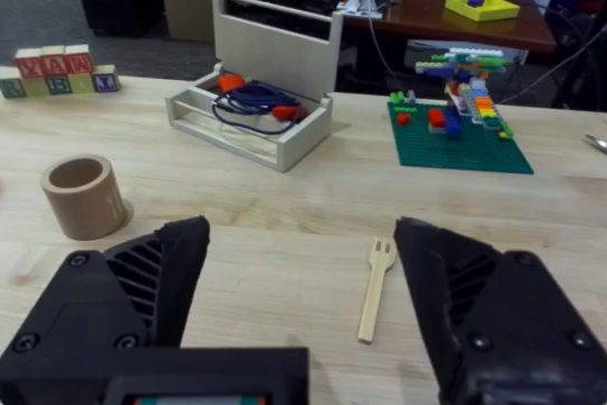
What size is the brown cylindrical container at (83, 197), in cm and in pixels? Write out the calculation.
True size ≈ 8.0 cm
Opposite edges: (68, 158), (104, 236)
Apparent size = sqrt((104 - 68)^2 + (236 - 158)^2) = 86 px
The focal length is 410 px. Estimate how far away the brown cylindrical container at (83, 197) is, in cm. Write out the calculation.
Distance from the camera = focal length * true size / apparent size = 410 * 8.0 / 86 = 38.1 cm
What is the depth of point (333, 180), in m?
0.47
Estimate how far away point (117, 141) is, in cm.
51.3
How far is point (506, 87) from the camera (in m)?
2.43
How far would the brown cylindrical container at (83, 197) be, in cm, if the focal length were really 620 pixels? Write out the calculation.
Distance from the camera = focal length * true size / apparent size = 620 * 8.0 / 86 = 57.7 cm
